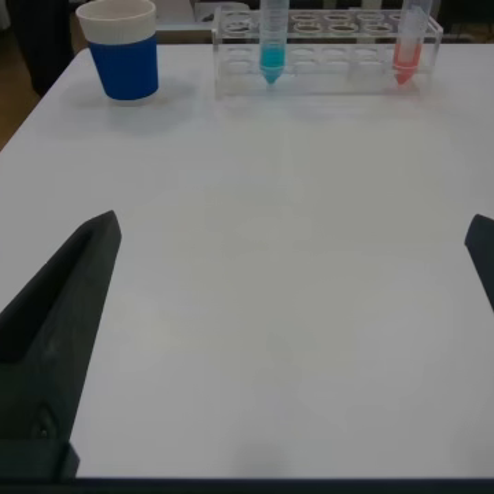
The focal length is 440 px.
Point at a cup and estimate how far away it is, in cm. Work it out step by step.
Location: (118, 21)
Edges: (90, 52), (155, 51)
Size in the image = √((155 - 90)² + (52 - 51)²) = 65 px
Actual size ≈ 6.3 cm
Distance = focal length × actual size / size in the image = 440 × 6.3 / 65 = 42.6 cm
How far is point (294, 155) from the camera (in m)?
0.408
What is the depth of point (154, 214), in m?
0.348
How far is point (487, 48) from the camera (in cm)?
60.5
